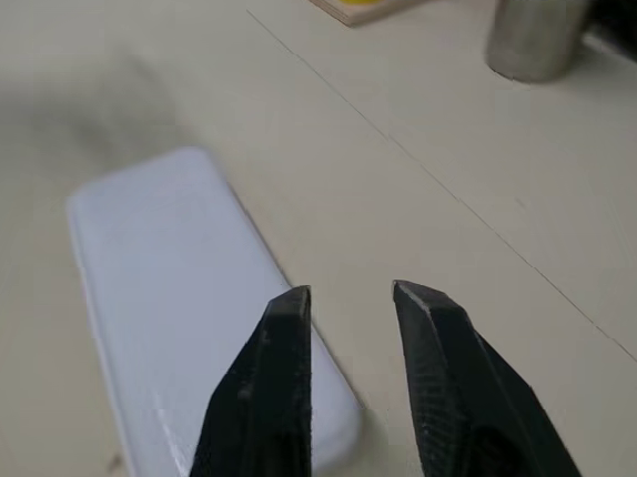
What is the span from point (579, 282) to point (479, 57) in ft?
0.82

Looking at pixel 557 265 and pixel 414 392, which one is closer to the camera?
pixel 414 392

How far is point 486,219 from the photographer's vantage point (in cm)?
28.2

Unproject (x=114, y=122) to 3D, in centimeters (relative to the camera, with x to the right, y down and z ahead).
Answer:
(-16.4, -9.3, 34.9)

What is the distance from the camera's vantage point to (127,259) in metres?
0.26

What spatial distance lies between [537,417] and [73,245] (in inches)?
10.91

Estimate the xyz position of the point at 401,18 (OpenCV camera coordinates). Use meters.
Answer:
(0.085, -0.226, 0.451)

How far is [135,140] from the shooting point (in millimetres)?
334

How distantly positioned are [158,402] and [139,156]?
0.620ft

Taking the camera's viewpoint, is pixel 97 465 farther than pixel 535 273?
No

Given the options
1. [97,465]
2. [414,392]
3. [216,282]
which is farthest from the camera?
[216,282]

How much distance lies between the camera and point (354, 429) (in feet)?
0.63

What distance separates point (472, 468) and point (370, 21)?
0.46 m

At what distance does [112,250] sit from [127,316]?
5.0cm

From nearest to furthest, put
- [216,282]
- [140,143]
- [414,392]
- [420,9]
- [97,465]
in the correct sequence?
1. [414,392]
2. [97,465]
3. [216,282]
4. [140,143]
5. [420,9]

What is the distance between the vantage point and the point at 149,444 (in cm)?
19.4

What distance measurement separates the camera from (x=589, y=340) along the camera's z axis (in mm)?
230

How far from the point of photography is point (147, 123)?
346 mm

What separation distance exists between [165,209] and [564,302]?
0.24 meters

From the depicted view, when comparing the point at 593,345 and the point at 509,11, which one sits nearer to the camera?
the point at 593,345

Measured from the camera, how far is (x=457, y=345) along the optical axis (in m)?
0.07

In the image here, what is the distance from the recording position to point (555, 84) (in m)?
0.38

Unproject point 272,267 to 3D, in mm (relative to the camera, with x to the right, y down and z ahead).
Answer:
(-26, 17, 248)
